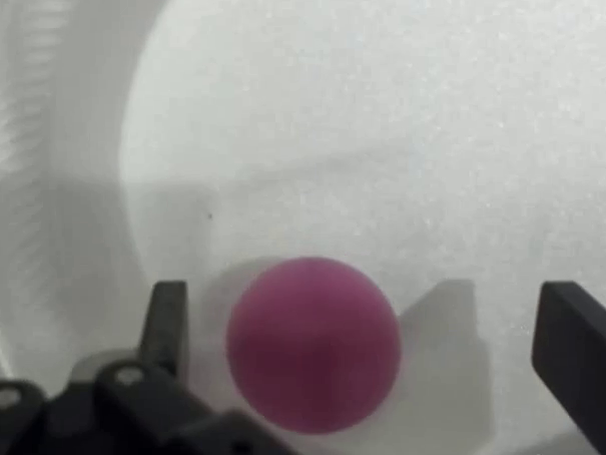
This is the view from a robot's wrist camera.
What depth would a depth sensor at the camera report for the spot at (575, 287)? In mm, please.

about 160 mm

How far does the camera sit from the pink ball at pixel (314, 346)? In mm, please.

about 163 mm

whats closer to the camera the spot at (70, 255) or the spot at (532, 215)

the spot at (70, 255)

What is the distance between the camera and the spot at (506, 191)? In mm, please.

about 197 mm

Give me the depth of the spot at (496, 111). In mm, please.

about 192 mm

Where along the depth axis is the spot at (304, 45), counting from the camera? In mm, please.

about 182 mm

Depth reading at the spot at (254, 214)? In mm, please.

about 189 mm

